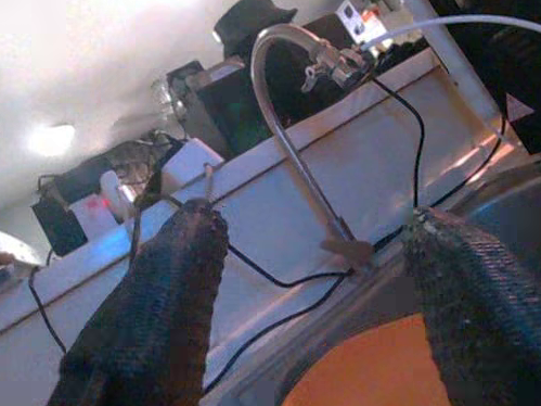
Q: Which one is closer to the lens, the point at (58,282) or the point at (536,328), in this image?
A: the point at (536,328)
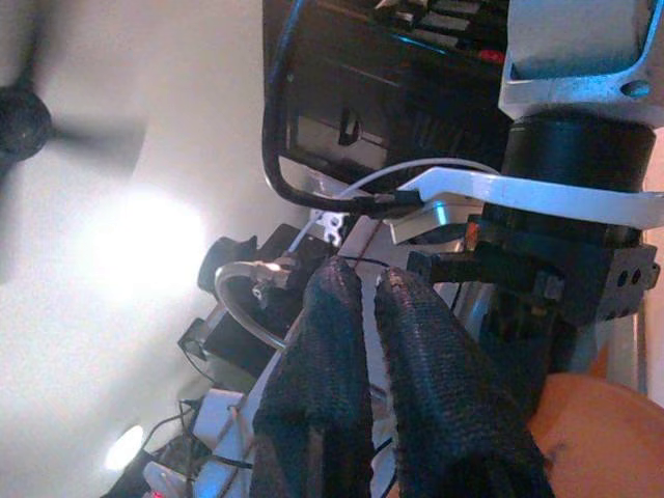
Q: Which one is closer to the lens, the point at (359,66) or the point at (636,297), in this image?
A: the point at (636,297)
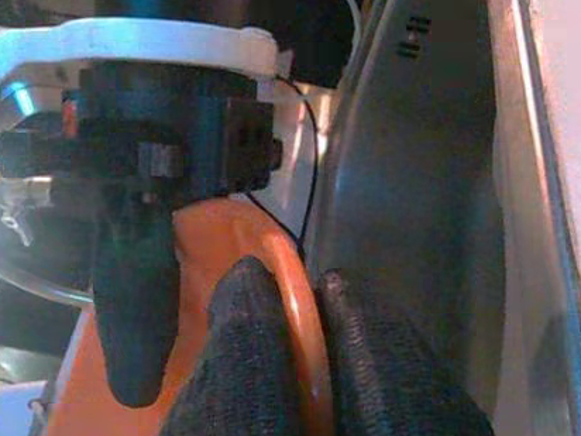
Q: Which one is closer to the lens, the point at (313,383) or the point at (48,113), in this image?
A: the point at (313,383)
